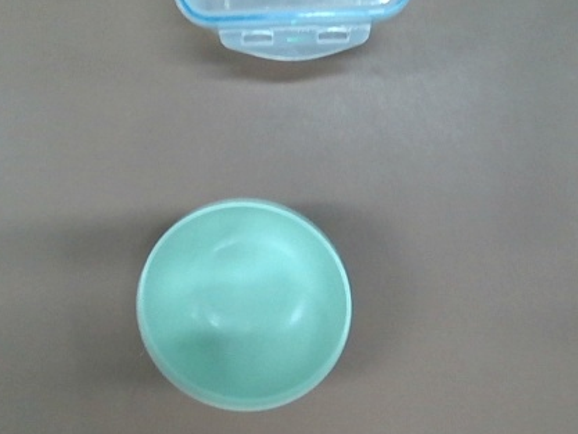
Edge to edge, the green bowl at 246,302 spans 134 mm.
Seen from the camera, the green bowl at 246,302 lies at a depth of 371 mm.
